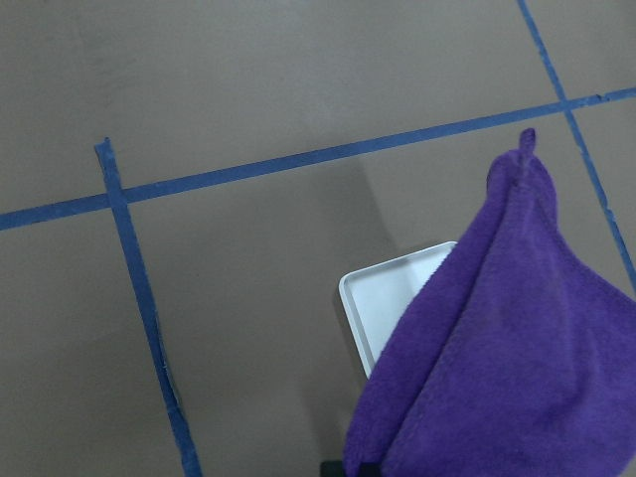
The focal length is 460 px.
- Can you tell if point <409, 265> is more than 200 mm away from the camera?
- yep
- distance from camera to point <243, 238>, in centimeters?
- 31.9 cm.
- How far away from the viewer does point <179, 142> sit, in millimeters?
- Looks like 318 mm.
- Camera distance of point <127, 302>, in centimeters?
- It's 28.8 cm away.
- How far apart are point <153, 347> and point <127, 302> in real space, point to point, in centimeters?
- I'd say 3.2 cm.
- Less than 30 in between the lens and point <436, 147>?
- yep
